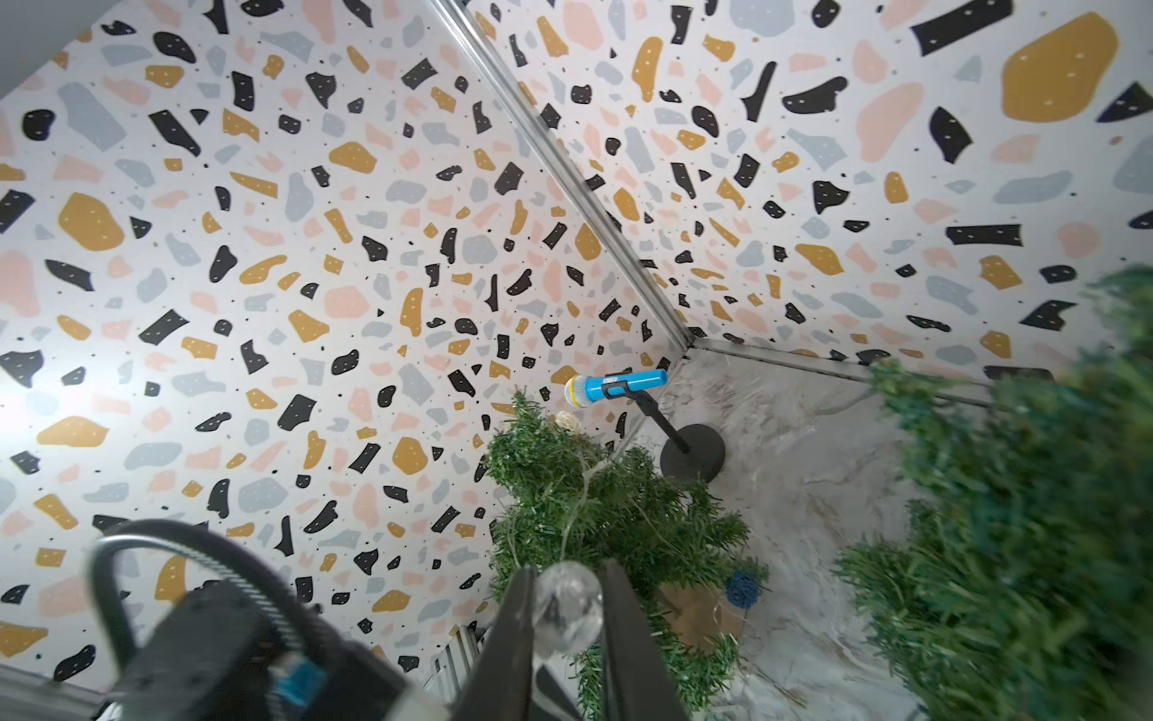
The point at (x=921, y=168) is 10.9 inches above the table.
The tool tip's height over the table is 18.2 inches.
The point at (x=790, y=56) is 16.3 inches above the table.
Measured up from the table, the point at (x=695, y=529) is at 7.7 inches.
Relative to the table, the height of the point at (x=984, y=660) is 9.2 inches.
